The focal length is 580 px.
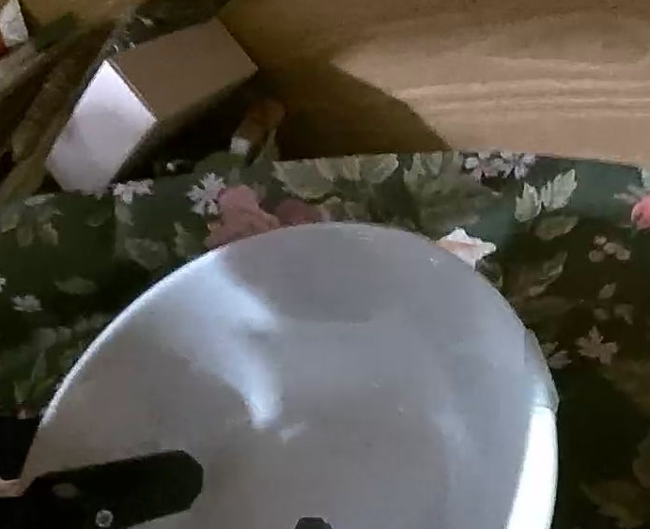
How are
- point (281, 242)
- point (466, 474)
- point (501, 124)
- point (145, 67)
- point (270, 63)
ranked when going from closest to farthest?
point (466, 474) → point (281, 242) → point (145, 67) → point (501, 124) → point (270, 63)

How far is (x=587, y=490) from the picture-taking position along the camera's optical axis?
12.5 centimetres

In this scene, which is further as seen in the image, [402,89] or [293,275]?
[402,89]

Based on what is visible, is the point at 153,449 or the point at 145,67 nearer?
the point at 153,449

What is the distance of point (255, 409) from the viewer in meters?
0.178

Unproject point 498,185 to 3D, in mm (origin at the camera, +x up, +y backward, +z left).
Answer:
(31, -211, -63)

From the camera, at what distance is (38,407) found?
0.249m

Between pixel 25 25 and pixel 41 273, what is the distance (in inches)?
6.28

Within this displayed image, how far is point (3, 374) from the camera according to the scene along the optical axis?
0.280 m

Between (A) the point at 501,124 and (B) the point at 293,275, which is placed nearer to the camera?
(B) the point at 293,275

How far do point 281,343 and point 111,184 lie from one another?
0.342 feet

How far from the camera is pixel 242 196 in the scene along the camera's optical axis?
0.204 m

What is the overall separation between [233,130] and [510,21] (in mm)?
112

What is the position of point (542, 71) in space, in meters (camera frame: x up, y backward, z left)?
(0.077, -0.202, -0.077)

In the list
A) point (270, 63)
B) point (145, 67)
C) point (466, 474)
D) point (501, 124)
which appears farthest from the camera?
point (270, 63)

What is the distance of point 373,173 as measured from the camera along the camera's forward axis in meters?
0.206

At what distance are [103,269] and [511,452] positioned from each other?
16.8cm

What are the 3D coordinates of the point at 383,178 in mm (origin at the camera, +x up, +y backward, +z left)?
(31, -206, -20)

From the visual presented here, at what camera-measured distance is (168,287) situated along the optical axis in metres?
0.174

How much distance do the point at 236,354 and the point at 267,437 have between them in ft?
0.089

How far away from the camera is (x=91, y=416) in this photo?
164 millimetres

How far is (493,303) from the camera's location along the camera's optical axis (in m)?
0.118

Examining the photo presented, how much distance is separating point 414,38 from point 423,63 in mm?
12
